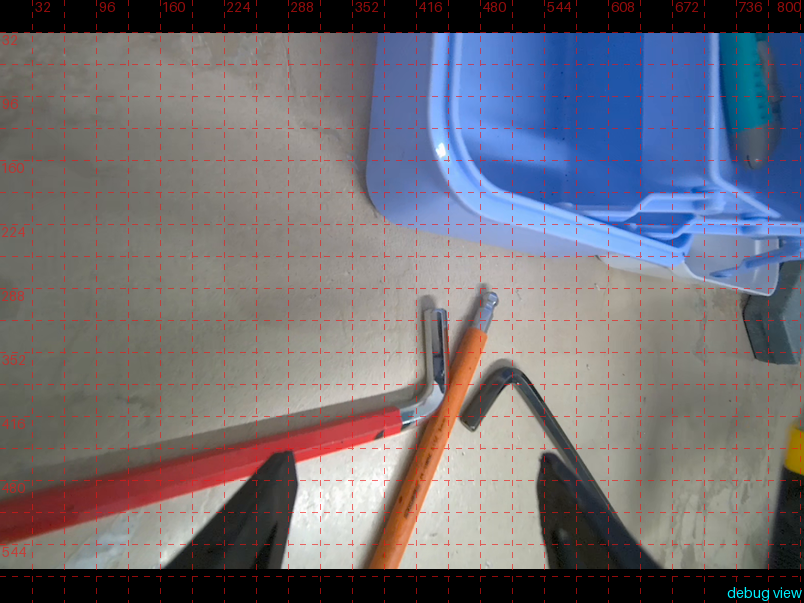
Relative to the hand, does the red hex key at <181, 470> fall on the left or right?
My answer: left.
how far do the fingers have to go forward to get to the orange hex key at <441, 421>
Approximately 0.057 m.
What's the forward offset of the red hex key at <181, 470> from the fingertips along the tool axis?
Looks like 0.015 m.
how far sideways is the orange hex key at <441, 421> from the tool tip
0.015 m to the right.
